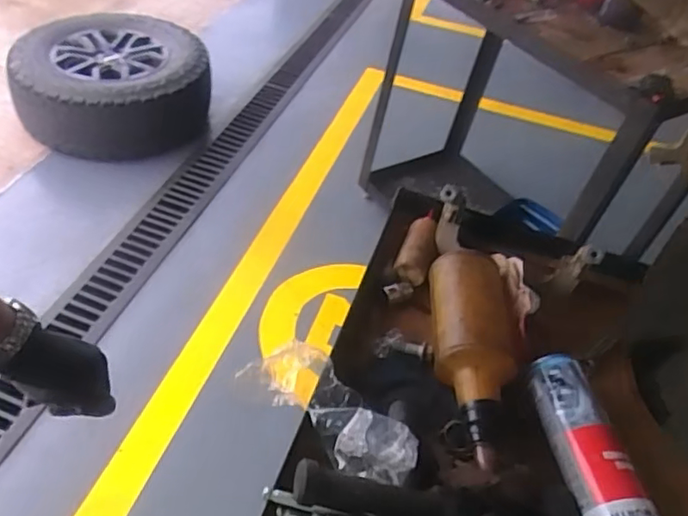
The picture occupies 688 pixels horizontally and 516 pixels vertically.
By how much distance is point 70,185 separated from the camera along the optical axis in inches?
87.28

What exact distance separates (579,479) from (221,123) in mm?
2223

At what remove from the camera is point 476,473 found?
58.3 cm

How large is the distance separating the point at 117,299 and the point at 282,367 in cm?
131.0

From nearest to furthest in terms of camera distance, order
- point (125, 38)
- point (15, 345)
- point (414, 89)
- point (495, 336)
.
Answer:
point (15, 345)
point (495, 336)
point (125, 38)
point (414, 89)

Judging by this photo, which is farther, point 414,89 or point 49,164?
point 414,89

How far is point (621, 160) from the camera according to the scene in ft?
4.38

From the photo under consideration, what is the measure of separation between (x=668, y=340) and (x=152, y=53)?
96.72 inches

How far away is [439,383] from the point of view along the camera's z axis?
0.69m

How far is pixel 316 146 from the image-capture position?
2636 millimetres

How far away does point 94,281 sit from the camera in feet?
5.83

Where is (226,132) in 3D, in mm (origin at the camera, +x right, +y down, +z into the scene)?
(-526, -563, 2550)

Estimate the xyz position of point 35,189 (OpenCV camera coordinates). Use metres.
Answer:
(-1.240, -0.277, 2.208)

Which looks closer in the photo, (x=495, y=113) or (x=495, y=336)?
(x=495, y=336)

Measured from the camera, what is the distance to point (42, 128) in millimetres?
2147

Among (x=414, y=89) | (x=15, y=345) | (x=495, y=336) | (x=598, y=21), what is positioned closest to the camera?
(x=15, y=345)

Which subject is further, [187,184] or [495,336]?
[187,184]

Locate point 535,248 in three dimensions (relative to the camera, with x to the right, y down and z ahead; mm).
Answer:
(268, -14, 869)

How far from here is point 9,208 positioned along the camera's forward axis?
2196mm

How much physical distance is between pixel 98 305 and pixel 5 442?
1.595 feet

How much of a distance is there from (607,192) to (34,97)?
6.382 feet

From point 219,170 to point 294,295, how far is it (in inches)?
28.10

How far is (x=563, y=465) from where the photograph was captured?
2.038ft
